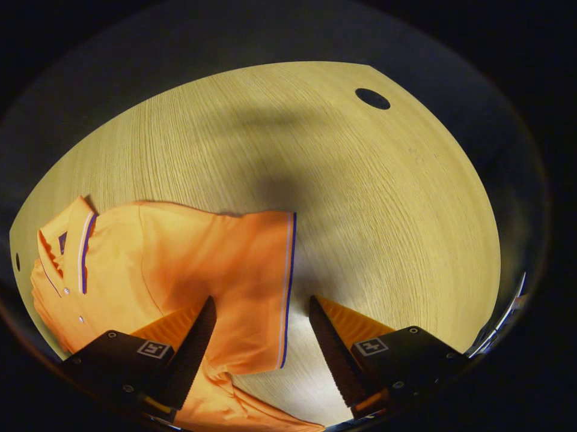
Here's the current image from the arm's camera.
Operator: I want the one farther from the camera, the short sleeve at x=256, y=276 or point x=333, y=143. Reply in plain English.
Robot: Point x=333, y=143 sits farther back.
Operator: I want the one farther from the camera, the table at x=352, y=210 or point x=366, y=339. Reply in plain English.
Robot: The table at x=352, y=210 sits farther back.
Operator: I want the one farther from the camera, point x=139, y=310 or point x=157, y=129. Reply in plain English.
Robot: Point x=157, y=129 sits farther back.
